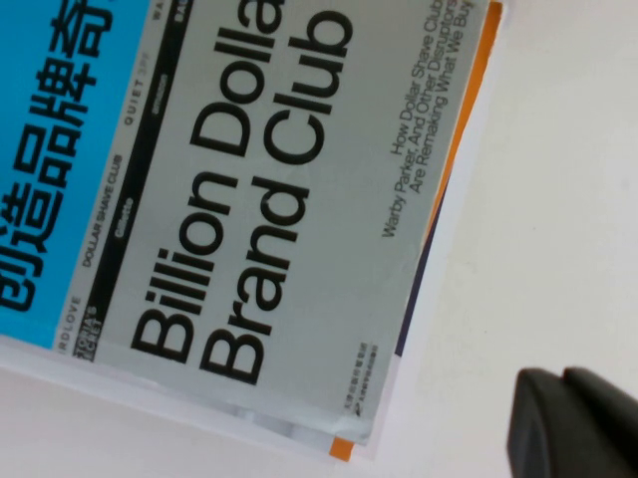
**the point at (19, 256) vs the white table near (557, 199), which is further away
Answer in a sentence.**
It's the white table near (557, 199).

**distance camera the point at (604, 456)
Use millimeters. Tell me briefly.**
Around 84 mm.

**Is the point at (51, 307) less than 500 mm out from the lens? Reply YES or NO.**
YES

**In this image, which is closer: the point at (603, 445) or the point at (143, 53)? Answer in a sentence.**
The point at (603, 445) is nearer.

